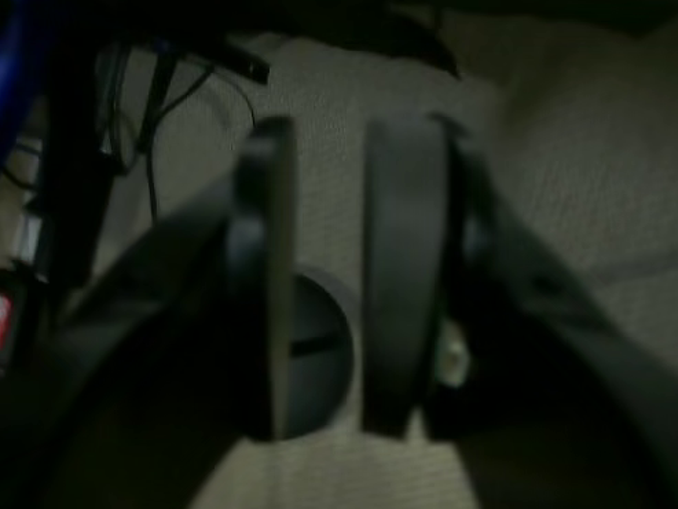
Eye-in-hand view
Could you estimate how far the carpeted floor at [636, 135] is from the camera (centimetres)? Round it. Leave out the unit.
65

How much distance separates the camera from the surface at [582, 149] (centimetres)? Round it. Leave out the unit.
67

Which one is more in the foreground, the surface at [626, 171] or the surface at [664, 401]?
surface at [664, 401]

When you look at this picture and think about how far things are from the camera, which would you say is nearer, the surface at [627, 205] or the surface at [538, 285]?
surface at [538, 285]

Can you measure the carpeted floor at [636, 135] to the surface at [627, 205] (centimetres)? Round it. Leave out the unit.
6

